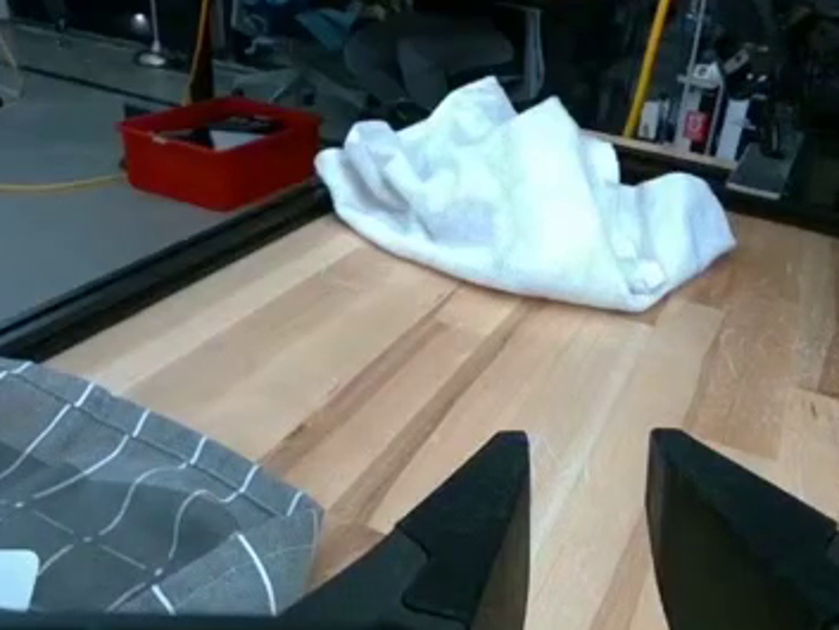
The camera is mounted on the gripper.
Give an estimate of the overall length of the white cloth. About 29.7 cm
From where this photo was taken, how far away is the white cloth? About 55.8 cm
